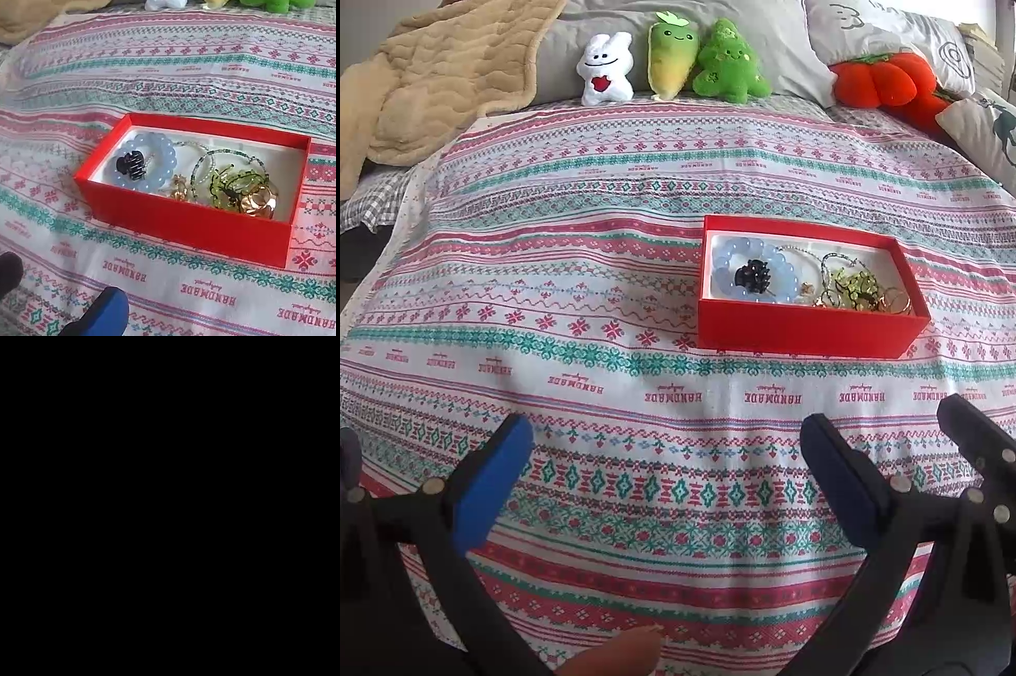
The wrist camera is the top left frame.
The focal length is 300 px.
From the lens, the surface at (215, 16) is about 49.3 cm away.
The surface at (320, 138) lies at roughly 27.7 cm from the camera.
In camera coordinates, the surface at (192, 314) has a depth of 19.2 cm.
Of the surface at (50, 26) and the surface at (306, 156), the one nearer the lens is the surface at (306, 156).
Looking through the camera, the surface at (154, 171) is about 25.2 cm away.
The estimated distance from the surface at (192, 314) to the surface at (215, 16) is 48.3 cm.
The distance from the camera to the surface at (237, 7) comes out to 61.7 cm.
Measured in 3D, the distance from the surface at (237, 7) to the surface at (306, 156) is 55.1 cm.
